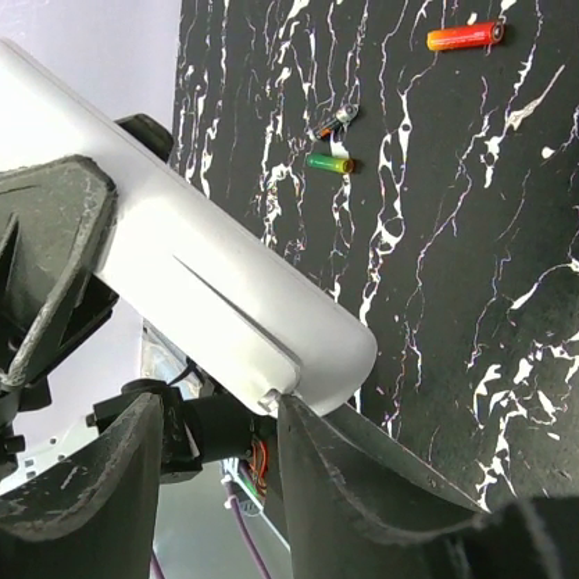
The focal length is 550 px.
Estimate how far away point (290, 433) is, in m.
0.12
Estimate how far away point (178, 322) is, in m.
0.15
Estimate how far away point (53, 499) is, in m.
0.08
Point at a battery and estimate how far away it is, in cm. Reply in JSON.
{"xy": [486, 34], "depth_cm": 27.7}
